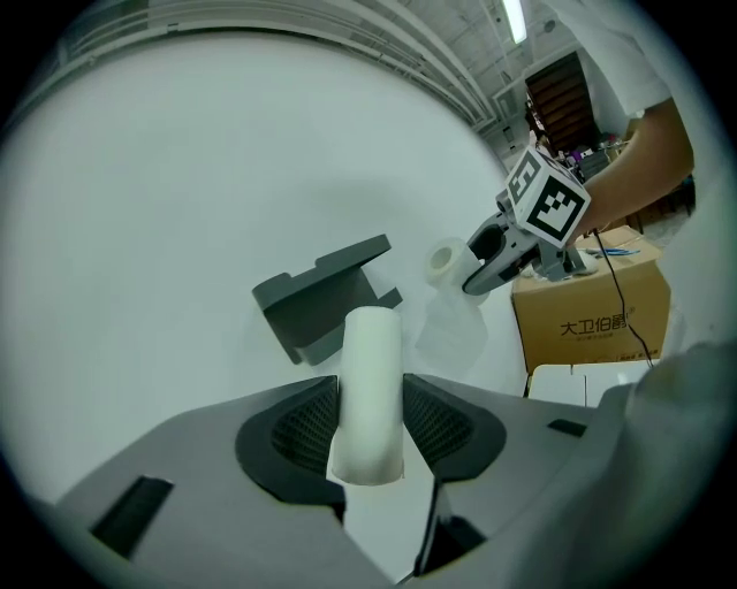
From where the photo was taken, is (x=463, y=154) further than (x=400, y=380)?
Yes

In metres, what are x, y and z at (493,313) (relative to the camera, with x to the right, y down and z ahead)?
(0.494, 0.082, 0.610)

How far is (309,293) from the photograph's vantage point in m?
0.244

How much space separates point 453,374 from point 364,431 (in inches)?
16.06

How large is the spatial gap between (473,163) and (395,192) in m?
1.223

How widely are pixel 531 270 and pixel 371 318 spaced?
1.205m

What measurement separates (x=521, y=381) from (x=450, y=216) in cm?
99.2

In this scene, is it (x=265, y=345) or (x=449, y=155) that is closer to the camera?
(x=265, y=345)

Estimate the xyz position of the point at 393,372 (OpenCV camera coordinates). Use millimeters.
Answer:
(14, 48, 99)

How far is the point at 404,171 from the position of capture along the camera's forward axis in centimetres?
45.8

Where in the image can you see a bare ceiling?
(462, 62)

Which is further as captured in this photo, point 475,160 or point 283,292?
point 475,160

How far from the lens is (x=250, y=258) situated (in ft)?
0.698

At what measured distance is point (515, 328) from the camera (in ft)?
2.536

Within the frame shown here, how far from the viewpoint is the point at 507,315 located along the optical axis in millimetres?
716

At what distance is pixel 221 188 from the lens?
0.648ft

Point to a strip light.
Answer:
(515,18)

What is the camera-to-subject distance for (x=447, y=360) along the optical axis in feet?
1.291

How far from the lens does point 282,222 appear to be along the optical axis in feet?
0.806
